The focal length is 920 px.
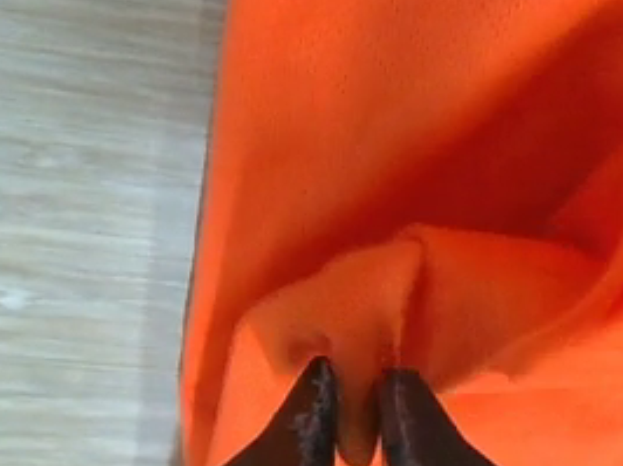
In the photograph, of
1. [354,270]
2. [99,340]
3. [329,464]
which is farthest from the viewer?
[99,340]

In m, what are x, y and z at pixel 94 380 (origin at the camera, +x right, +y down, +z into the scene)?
(-0.048, 0.033, 0.207)

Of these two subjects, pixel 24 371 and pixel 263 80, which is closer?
pixel 263 80

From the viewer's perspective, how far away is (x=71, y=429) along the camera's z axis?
0.213m

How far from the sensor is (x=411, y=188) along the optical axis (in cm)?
17.3

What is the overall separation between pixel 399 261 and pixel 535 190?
0.118ft

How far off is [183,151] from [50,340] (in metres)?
0.054

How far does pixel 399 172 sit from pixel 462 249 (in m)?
0.022

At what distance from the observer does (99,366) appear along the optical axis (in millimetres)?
205

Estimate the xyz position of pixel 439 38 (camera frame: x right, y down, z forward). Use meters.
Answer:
(0.022, -0.034, 0.161)

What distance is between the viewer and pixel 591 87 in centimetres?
16.5

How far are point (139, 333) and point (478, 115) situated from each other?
0.286 feet

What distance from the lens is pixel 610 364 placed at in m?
0.184

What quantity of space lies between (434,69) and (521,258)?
37mm

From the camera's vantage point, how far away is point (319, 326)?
152mm

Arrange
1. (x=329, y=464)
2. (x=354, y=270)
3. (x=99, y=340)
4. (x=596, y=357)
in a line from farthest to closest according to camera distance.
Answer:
(x=99, y=340) → (x=596, y=357) → (x=354, y=270) → (x=329, y=464)

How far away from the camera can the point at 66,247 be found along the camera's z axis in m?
0.189

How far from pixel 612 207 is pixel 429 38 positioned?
0.144 feet

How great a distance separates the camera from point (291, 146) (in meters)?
0.169

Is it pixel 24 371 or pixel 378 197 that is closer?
pixel 378 197

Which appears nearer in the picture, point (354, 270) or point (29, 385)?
point (354, 270)

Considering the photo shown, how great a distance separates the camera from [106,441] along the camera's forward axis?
217 millimetres

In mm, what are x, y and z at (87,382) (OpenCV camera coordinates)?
(-49, 33, 207)
